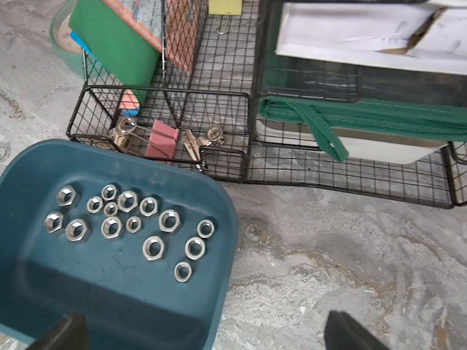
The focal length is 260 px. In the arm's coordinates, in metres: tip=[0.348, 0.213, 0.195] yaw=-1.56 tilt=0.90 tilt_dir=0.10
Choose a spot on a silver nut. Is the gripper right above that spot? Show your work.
Silver nut: at (78, 232)
Going straight down, the gripper lands at: (231, 314)
Gap right in the picture ≈ -0.174 m
Gap up in the picture ≈ 0.079 m
Picture right, in the arm's axes = (cos(yaw), sin(yaw)) = (cos(-1.56), sin(-1.56)) = (0.011, -1.000)
Picture up, in the arm's axes = (-sin(yaw), cos(yaw)) = (1.000, 0.011)
Move = gap right × picture right + gap up × picture up = -0.174 × (0.011, -1.000) + 0.079 × (1.000, 0.011) = (0.077, 0.175) m
New position = tip + move = (0.348, 0.213) + (0.077, 0.175) = (0.425, 0.388) m
Distance to move = √(0.077² + 0.175²) = 0.191 m
Lined up (within 0.02 m)? 0.191 ≥ 0.02, so no
